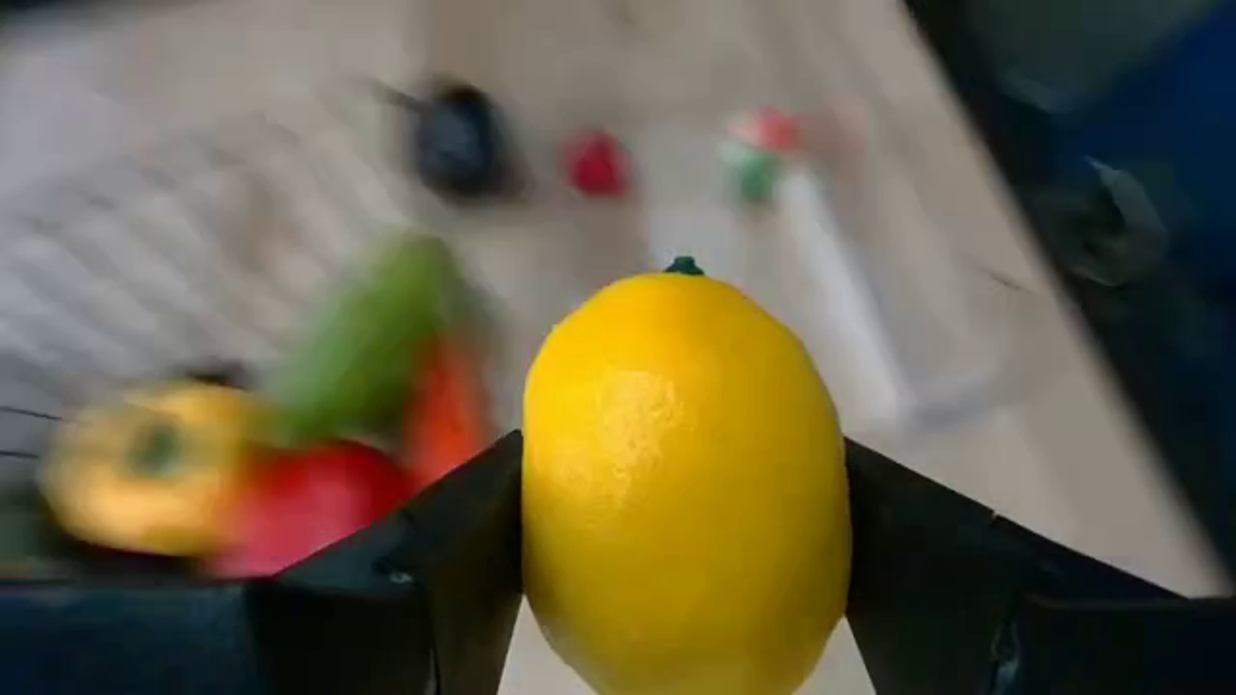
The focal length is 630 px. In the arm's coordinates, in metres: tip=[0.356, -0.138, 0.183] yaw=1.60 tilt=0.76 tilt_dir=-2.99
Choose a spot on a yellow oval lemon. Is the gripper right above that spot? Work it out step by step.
Yellow oval lemon: pixel (684, 481)
Where the gripper would land: (681, 463)
Gap right in the picture ≈ 0.001 m
Gap up in the picture ≈ -0.010 m
Picture right, in the arm's axes = (cos(yaw), sin(yaw)) = (cos(1.60), sin(1.60)) = (-0.029, 1.000)
Picture up, in the arm's axes = (-sin(yaw), cos(yaw)) = (-1.000, -0.029)
Move = gap right × picture right + gap up × picture up = 0.001 × (-0.029, 1.000) + (-0.010) × (-1.000, -0.029) = (0.010, 0.001) m
Goal = tip + move = (0.356, -0.138) + (0.010, 0.001) = (0.366, -0.137) m
Length of the move = √(0.010² + 0.001²) = 0.010 m
Lined up (within 0.02 m)? 0.010 < 0.02, so yes
